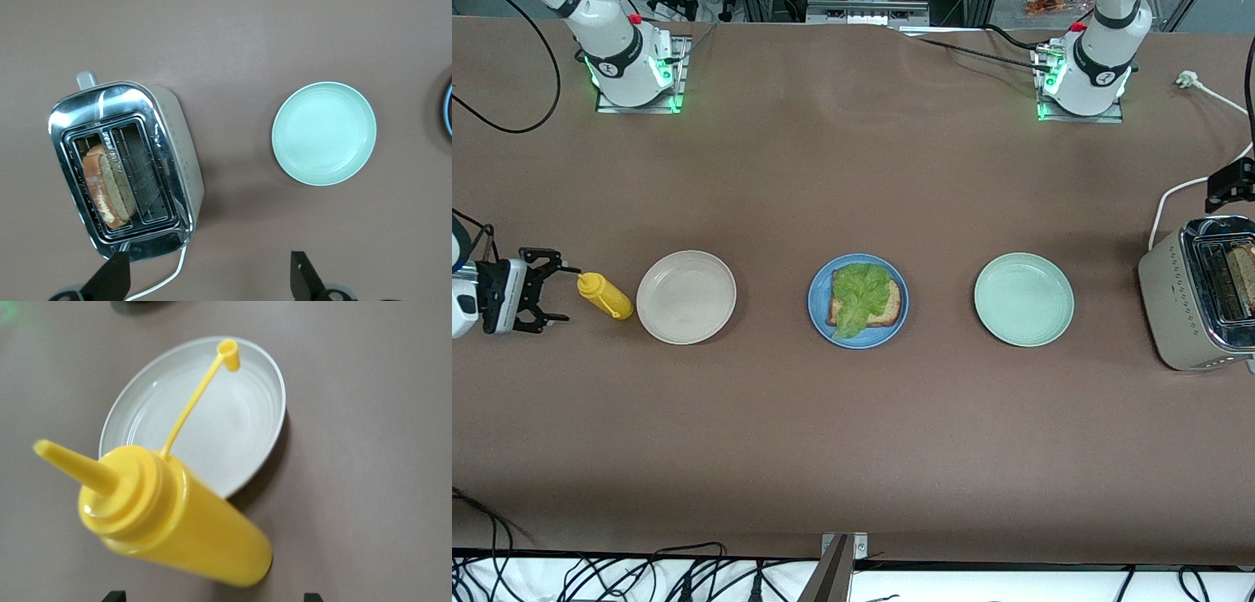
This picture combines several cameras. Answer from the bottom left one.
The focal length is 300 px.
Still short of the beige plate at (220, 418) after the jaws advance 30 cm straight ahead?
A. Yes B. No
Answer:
B.
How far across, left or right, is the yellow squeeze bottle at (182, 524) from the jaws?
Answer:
left by 0.011 m
